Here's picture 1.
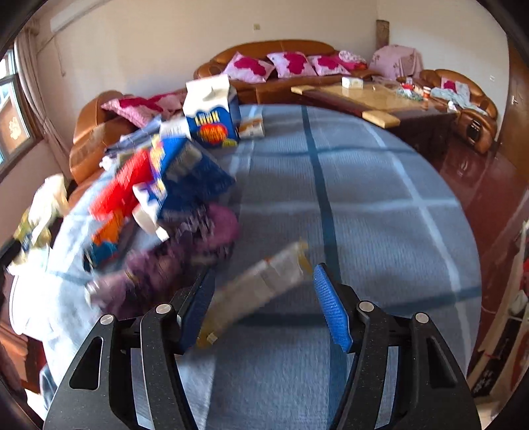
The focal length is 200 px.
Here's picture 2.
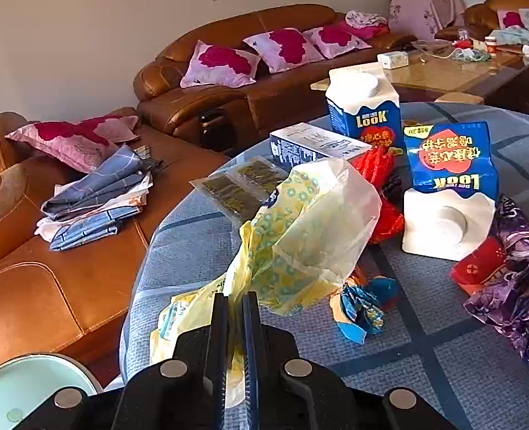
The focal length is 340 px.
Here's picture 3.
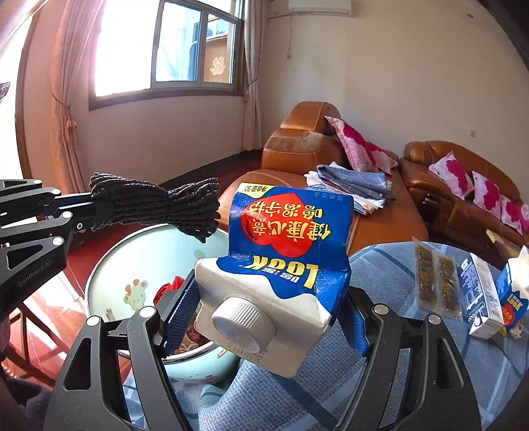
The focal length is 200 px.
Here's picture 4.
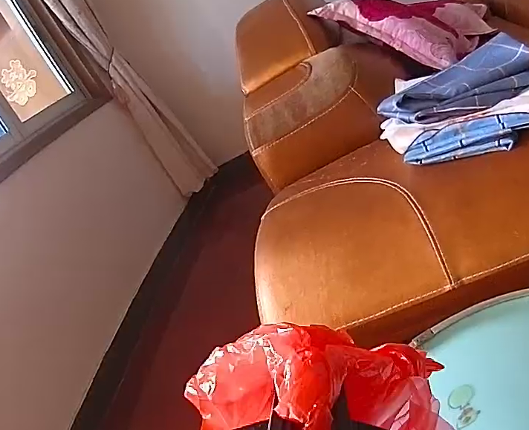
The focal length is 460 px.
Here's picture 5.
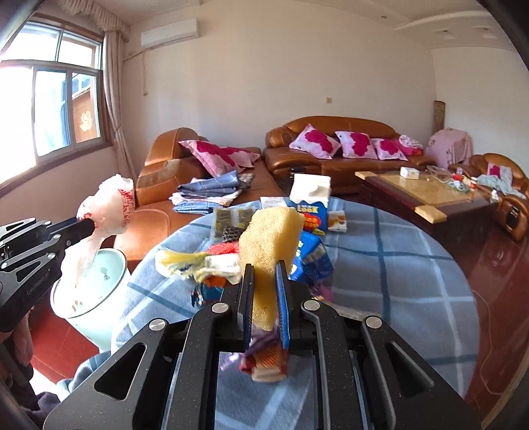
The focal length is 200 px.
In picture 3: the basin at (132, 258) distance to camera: 26.5 cm
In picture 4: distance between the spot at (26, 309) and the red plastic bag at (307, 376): 155.3 cm
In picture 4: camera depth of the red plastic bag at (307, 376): 10.5 cm
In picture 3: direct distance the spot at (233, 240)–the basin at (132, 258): 24.1 cm
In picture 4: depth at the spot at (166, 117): 248.1 cm
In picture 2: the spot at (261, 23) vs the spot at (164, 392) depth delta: 235.4 cm
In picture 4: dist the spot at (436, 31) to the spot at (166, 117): 160.5 cm
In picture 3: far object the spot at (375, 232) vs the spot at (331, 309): the spot at (375, 232)
